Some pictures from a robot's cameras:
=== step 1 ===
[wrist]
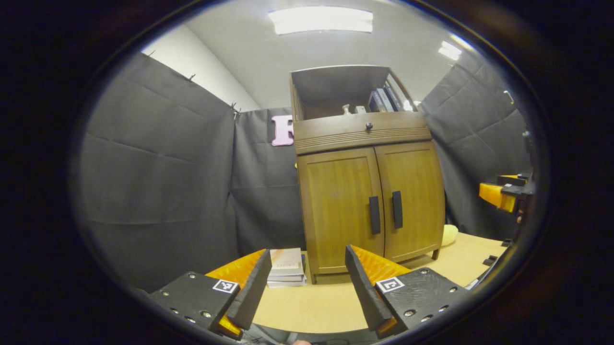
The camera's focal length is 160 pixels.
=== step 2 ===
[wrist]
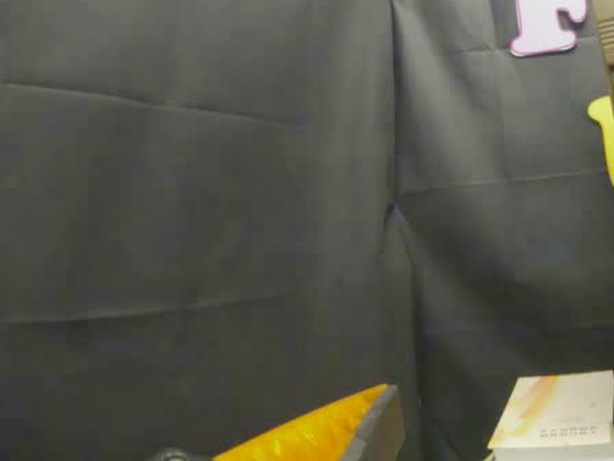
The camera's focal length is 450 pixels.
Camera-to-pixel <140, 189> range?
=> 84.7 centimeters.
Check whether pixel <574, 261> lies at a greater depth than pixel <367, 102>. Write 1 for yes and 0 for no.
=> 0
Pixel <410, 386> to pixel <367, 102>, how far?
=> 90.2 centimeters.
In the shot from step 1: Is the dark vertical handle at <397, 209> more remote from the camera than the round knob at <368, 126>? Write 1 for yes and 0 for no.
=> 0
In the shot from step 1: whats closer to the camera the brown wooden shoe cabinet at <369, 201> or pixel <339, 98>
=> The brown wooden shoe cabinet at <369, 201>.
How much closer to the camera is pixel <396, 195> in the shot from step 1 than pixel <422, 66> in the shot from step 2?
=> 72.0 centimeters.
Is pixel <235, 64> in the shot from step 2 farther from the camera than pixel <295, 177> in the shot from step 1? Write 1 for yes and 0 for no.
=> 0
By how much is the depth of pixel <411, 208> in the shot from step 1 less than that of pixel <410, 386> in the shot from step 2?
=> 58.5 centimeters.
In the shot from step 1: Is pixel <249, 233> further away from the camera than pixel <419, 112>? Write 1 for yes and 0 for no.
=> 1
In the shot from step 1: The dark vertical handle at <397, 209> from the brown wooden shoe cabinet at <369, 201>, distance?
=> 12.2 centimeters.
